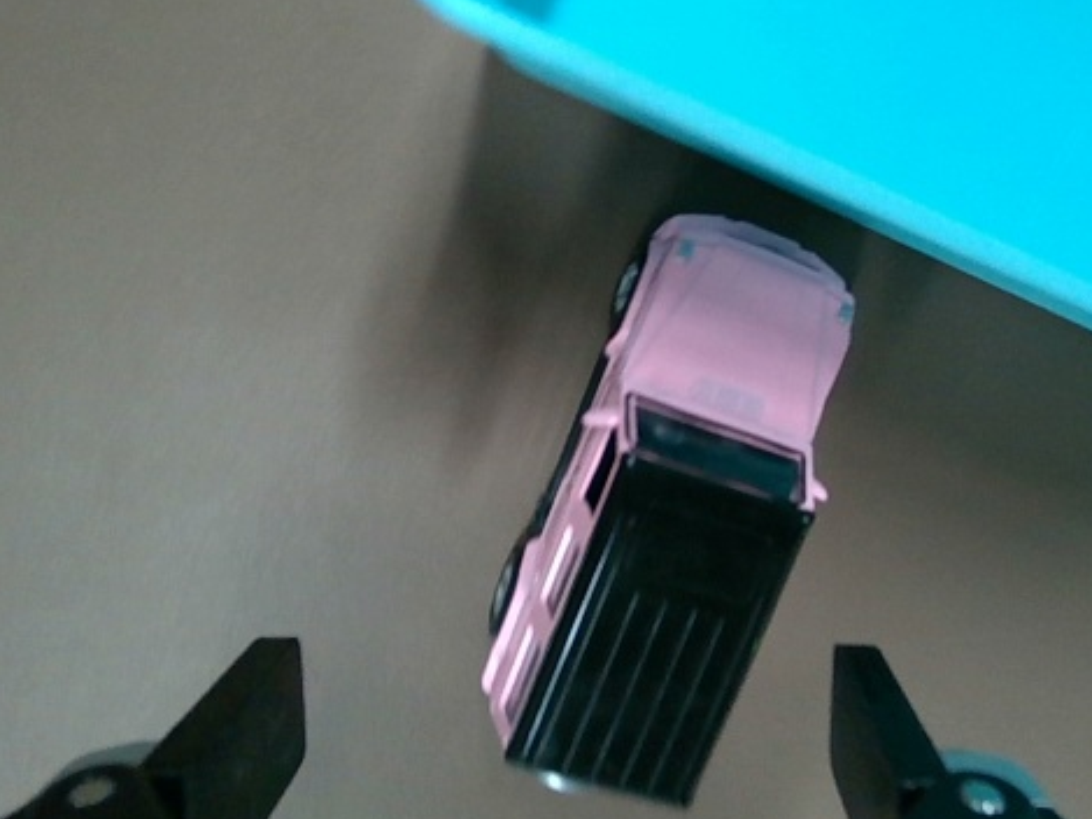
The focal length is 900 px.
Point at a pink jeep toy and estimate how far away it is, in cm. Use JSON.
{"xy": [641, 580], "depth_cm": 18.2}
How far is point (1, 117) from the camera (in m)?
0.198
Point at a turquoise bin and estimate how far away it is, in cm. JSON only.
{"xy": [1034, 22], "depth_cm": 22.8}
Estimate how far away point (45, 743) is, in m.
0.223
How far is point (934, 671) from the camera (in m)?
0.257
